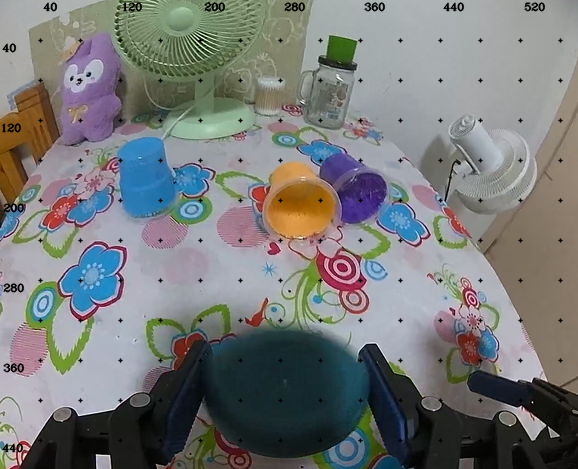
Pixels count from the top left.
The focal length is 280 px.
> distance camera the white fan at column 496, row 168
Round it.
0.60 m
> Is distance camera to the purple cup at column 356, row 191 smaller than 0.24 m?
Nope
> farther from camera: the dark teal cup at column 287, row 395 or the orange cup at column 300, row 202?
The orange cup
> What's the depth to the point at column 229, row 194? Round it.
0.34 m
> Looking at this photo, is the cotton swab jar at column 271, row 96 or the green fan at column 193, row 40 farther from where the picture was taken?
The cotton swab jar
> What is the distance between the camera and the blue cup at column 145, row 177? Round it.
0.27 m
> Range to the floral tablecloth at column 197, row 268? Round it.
0.26 m
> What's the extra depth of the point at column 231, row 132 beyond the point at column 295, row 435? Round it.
0.39 m
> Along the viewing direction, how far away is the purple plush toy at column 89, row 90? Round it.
0.37 m
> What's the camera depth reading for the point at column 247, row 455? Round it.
0.15 m
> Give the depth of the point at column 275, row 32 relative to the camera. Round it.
0.48 m
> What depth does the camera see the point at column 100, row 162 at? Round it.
0.38 m
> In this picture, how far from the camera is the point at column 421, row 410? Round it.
0.07 m
